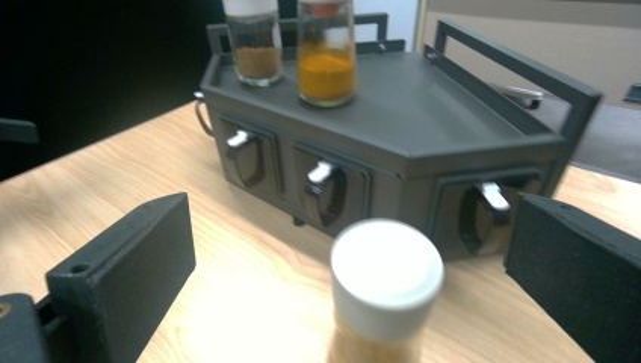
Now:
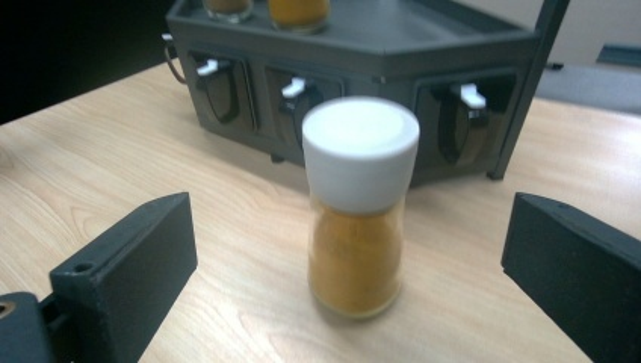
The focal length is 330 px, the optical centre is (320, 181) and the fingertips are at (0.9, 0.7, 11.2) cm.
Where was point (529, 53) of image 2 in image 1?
[553, 155]
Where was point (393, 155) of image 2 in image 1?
[416, 306]
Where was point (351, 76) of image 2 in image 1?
[376, 168]
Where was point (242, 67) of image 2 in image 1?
[271, 141]
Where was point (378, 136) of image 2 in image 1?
[402, 283]
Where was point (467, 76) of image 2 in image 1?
[491, 175]
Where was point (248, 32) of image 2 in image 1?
[277, 112]
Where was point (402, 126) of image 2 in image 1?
[427, 272]
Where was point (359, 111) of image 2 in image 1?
[380, 236]
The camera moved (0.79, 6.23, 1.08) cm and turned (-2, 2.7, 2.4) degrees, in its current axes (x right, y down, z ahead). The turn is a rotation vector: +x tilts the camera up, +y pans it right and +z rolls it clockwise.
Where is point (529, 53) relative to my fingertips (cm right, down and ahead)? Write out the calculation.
Same point in image 1: (553, 155)
Lens distortion: small
With the camera's turn undone = (553, 155) rotated by (2, -2.7, -2.4) degrees = (530, 135)
Shift in y = 135 − 53 = 82 px
Pixels from centre = 135 − 181 = -46 px
Depth = (focal length × move down − pixels from centre × move ahead) / shift = (330 × 6.23 − (-46) × 1.08) / 82 = (2055.9 − (-49.68)) / 82 = 2105.58 / 82 = 25.7 cm
Right of the camera ≈ 16.5 cm
Down from the camera ≈ -10.1 cm
From the fingertips = (right, down, depth) − fingertips = (16.5, -10.1, 25.7) − (0.9, 0.7, 11.2) = (15.6, -10.8, 14.5) cm
Between the fingers? no
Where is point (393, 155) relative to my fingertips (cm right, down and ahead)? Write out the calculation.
Same point in image 1: (416, 306)
Lens distortion: small
With the camera's turn undone = (416, 306) rotated by (2, -2.7, -2.4) degrees = (403, 288)
Shift in y = 288 − 155 = 133 px
Pixels from centre = 288 − 181 = 107 px
Depth = (focal length × move down − pixels from centre × move ahead) / shift = (330 × 6.23 − 107 × 1.08) / 133 = (2055.9 − 115.56) / 133 = 1940.34 / 133 = 14.6 cm
Right of the camera = (x − centre x) × depth / focal length = (393 − 320) × 14.6 / 330 = 3.2 cm
Down from the camera = (y − centre y) × depth / focal length = (155 − 181) × 14.6 / 330 = -1.2 cm
From the fingertips = (right, down, depth) − fingertips = (3.2, -1.2, 14.6) − (0.9, 0.7, 11.2) = (2.3, -1.9, 3.4) cm
Between the fingers? no
